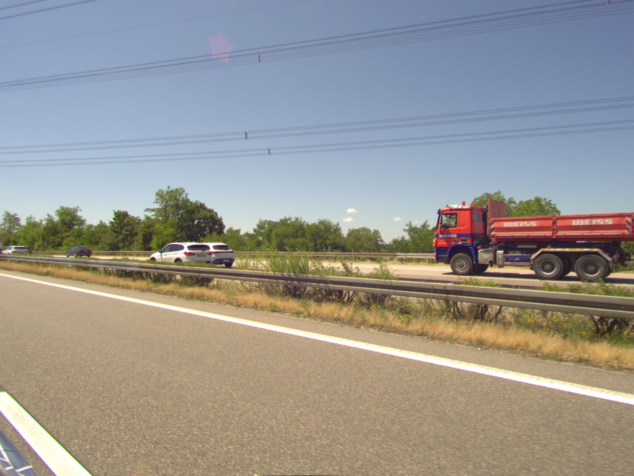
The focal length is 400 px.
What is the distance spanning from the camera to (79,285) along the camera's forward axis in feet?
46.7

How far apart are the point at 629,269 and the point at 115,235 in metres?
67.5

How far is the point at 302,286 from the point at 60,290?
336 inches

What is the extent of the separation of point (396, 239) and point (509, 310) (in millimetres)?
31062

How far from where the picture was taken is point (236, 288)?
1194cm

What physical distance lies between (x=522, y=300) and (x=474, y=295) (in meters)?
0.74

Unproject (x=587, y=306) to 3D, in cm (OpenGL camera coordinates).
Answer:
(396, -97, -590)

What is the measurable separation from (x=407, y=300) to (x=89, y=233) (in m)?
81.8

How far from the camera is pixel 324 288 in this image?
9119 millimetres

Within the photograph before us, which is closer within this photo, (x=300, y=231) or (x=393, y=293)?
(x=393, y=293)

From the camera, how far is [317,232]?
1446 inches

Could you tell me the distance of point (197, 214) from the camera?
5769 cm

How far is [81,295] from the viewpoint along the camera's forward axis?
37.2ft

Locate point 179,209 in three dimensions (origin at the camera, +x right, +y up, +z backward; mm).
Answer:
(-19735, 3983, -56063)

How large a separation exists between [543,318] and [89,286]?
13.8 m

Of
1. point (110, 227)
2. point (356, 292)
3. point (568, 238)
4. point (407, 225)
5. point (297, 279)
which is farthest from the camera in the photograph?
point (110, 227)

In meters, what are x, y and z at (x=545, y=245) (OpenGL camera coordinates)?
(9.69, -0.31, -17.09)

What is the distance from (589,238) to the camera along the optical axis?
51.8 ft

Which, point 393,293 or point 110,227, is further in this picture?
point 110,227

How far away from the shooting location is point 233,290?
468 inches

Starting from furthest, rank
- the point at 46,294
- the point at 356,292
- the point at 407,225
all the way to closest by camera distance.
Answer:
the point at 407,225 > the point at 46,294 > the point at 356,292

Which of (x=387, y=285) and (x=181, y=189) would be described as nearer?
(x=387, y=285)

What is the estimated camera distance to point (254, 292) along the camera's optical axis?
1119 centimetres
